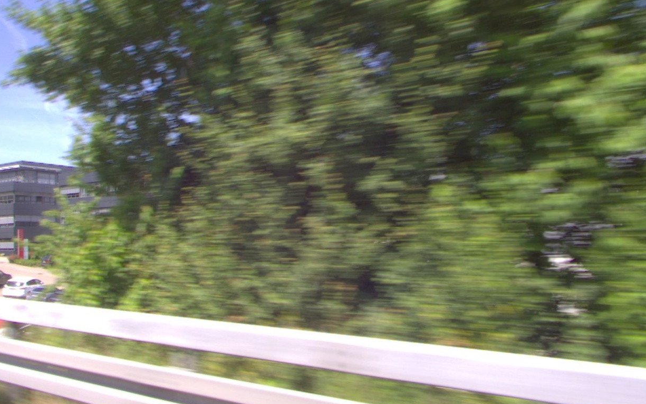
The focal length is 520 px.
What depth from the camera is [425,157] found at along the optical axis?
18.5 feet

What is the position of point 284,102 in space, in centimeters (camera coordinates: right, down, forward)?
(-43, -105, 578)

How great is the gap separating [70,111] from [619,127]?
924 centimetres

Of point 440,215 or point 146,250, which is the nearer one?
point 440,215

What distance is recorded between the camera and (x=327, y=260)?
18.3ft

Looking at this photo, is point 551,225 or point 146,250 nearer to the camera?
point 551,225

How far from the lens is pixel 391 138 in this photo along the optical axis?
6.47 meters

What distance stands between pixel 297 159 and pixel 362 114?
879 millimetres

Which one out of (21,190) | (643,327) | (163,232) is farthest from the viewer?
(21,190)

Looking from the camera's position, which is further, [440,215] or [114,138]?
[114,138]

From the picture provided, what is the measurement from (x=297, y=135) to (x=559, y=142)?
8.84 feet

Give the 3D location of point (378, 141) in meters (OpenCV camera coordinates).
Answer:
(0.62, -0.65, 5.95)

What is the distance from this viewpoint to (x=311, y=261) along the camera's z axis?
18.0 ft

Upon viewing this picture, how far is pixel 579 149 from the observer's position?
5.58m

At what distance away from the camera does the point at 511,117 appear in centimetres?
617

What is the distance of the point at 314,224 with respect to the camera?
245 inches

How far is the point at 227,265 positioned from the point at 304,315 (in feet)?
3.78

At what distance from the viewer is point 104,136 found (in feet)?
37.6

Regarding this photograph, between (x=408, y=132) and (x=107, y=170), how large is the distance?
783 centimetres

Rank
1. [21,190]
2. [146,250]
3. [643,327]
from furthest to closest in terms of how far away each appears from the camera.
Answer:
1. [21,190]
2. [146,250]
3. [643,327]

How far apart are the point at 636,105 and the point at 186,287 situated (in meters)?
5.93

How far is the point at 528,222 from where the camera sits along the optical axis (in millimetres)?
5482

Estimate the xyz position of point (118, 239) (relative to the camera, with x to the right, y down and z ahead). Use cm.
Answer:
(-337, 58, 826)
